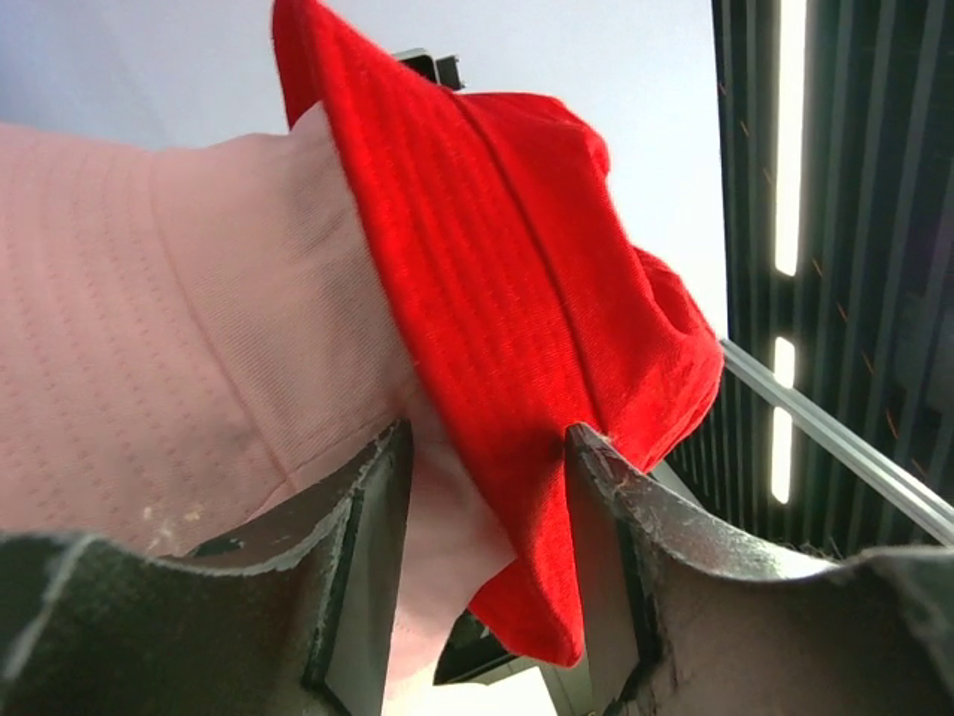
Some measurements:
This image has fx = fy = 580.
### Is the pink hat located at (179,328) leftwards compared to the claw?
yes

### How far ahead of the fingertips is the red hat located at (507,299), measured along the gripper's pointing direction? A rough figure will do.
2 cm

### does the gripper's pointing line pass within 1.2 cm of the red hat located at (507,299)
no

